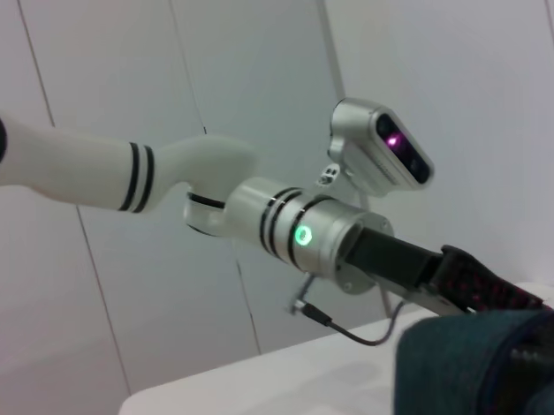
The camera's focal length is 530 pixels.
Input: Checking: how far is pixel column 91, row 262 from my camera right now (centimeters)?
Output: about 134.1 centimeters
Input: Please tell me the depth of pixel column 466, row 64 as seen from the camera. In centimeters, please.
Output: about 76.2 centimeters
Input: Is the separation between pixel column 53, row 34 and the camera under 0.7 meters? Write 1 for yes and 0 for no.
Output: 0
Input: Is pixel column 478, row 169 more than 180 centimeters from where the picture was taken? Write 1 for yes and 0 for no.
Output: 0
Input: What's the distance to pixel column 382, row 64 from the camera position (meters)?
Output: about 1.019 meters
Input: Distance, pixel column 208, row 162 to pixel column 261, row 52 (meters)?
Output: about 1.004 meters
